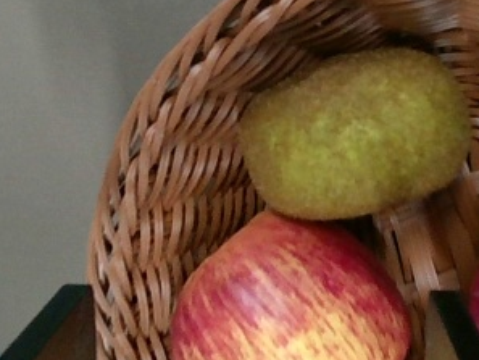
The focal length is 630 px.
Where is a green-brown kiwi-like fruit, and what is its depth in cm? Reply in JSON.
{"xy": [357, 131], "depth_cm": 17.0}
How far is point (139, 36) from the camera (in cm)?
24.9
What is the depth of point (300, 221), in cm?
18.8
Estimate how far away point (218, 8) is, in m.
0.18
